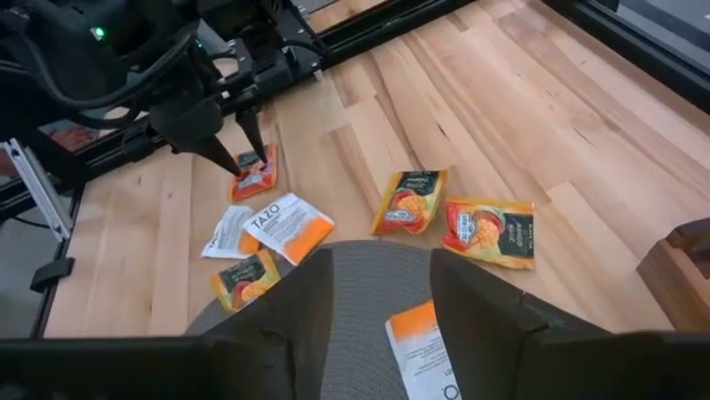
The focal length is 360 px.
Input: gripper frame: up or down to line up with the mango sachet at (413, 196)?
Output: Down.
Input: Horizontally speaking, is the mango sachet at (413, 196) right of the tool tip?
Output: Yes.
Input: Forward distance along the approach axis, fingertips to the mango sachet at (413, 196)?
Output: About 23.5cm.
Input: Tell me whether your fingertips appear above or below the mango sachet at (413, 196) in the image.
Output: Below.
